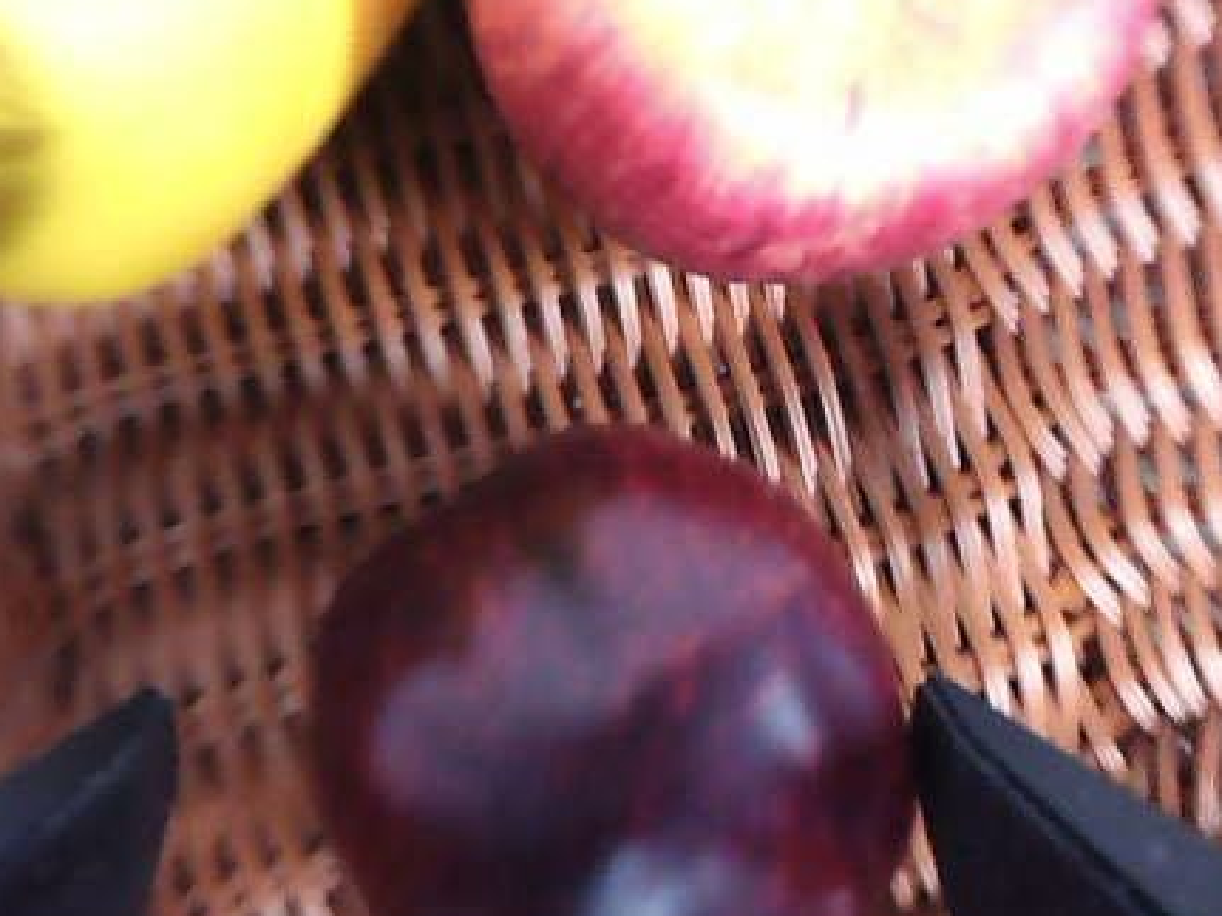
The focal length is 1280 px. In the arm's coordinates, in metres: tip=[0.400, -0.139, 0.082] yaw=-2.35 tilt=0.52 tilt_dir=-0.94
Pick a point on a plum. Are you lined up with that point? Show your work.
Plum: at (613, 744)
Going straight down, the gripper lands at: (558, 719)
Error right in the image ≈ 0.004 m
Error up in the image ≈ -0.001 m
Image right, in the arm's axes = (cos(yaw), sin(yaw)) = (cos(-2.35), sin(-2.35)) = (-0.703, -0.711)
Image up, in the arm's axes = (-sin(yaw), cos(yaw)) = (0.711, -0.703)
Move = error right · image right + error up · image up = 0.004 · (-0.703, -0.711) + (-0.001) · (0.711, -0.703) = (-0.004, -0.002) m
New position = tip + move = (0.400, -0.139) + (-0.004, -0.002) = (0.396, -0.141) m
Length of the move = √((-0.004)² + (-0.002)²) = 0.004 m
Lined up (within 0.02 m)? 0.004 < 0.02, so yes
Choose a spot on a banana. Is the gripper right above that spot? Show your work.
Banana: at (72, 43)
Going straight down, the gripper lands at: (558, 719)
Error right in the image ≈ -0.040 m
Error up in the image ≈ 0.055 m
Image right, in the arm's axes = (cos(yaw), sin(yaw)) = (cos(-2.35), sin(-2.35)) = (-0.703, -0.711)
Image up, in the arm's axes = (-sin(yaw), cos(yaw)) = (0.711, -0.703)
Move = error right · image right + error up · image up = -0.040 · (-0.703, -0.711) + 0.055 · (0.711, -0.703) = (0.067, -0.010) m
New position = tip + move = (0.400, -0.139) + (0.067, -0.010) = (0.467, -0.149) m
Length of the move = √(0.067² + (-0.010)²) = 0.068 m
Lined up (within 0.02 m)? 0.068 ≥ 0.02, so no
